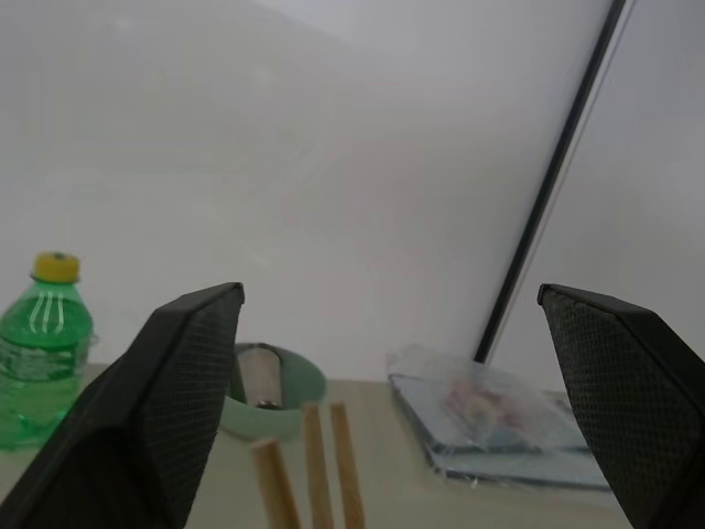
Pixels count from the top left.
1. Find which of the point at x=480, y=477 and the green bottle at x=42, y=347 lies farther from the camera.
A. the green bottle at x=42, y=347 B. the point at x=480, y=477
B. the point at x=480, y=477
